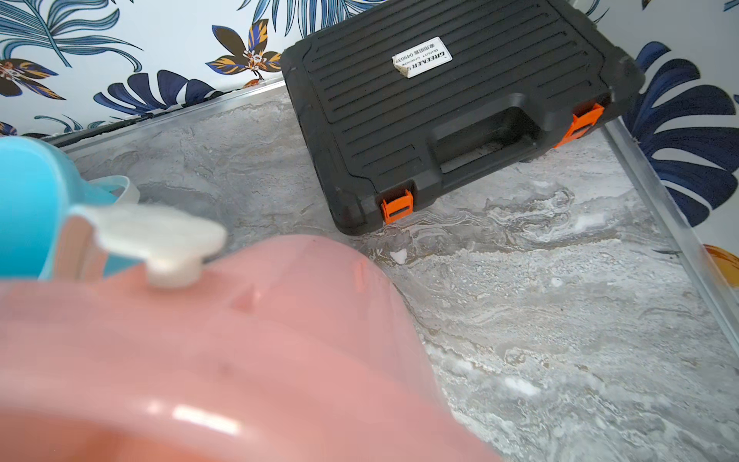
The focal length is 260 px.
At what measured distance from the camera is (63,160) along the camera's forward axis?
0.225 meters

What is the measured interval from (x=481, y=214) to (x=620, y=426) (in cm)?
23.2

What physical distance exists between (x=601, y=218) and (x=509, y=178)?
0.361 ft

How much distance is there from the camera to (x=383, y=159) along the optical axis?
0.945 ft

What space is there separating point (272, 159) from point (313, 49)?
15.7 cm

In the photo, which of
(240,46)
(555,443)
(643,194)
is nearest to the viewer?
(555,443)

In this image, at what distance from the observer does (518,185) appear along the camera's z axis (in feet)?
1.096

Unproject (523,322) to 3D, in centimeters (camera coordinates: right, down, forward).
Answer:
(18.4, 10.0, 28.8)

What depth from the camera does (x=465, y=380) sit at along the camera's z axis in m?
0.279

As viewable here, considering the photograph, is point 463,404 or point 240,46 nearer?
point 463,404

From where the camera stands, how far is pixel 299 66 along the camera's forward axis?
1.142 feet

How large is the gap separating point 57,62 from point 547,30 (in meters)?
0.690

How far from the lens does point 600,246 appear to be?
0.300 m

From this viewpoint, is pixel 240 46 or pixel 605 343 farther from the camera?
pixel 240 46

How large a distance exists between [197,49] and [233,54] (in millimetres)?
53

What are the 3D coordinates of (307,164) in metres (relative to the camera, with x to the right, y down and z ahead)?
(-0.078, -0.088, 0.393)

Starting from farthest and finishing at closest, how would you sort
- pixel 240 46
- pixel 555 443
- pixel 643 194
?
pixel 240 46, pixel 643 194, pixel 555 443

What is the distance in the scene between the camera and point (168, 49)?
406mm

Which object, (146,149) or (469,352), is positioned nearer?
(469,352)

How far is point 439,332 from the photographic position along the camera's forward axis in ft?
0.975

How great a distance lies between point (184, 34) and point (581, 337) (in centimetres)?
64.1

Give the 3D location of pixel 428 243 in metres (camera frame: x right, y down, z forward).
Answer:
(0.088, 0.020, 0.329)

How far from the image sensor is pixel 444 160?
316 millimetres
